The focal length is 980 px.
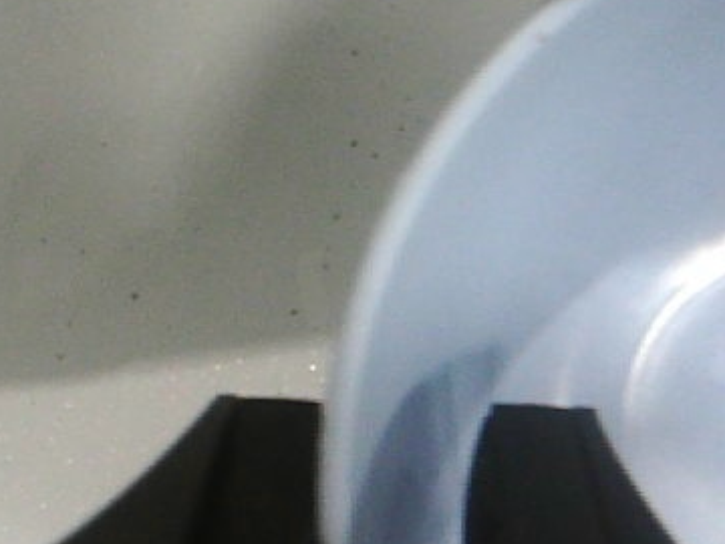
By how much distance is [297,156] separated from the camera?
0.16 meters

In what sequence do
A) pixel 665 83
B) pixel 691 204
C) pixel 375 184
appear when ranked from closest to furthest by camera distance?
1. pixel 665 83
2. pixel 691 204
3. pixel 375 184

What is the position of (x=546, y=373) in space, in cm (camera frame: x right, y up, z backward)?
(2.7, -1.5, -14.4)

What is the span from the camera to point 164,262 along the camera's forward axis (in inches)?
6.49

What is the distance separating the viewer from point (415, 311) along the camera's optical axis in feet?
0.38

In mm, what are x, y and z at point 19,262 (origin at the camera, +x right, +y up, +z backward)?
(-57, 2, -167)

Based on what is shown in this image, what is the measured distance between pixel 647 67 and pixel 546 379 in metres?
0.05

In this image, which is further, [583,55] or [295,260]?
[295,260]

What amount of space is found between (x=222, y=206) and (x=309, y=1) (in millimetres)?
37

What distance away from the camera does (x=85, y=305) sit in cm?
16.6

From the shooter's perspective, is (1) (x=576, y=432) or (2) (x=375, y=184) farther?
(2) (x=375, y=184)

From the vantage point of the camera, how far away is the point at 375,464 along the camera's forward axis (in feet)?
0.36

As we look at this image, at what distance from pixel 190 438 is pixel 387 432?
2.4 cm

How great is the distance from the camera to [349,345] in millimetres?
108

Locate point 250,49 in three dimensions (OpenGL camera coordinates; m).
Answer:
(-0.018, 0.037, -0.163)

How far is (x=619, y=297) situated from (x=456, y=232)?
0.138 ft

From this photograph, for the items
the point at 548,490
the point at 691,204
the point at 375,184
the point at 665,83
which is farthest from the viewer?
the point at 375,184

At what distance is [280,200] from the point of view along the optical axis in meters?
0.16

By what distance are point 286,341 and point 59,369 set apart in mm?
38

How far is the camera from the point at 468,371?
130 millimetres

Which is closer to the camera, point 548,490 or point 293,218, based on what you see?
point 548,490

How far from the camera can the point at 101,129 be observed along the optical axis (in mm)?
166

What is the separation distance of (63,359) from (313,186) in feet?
0.17
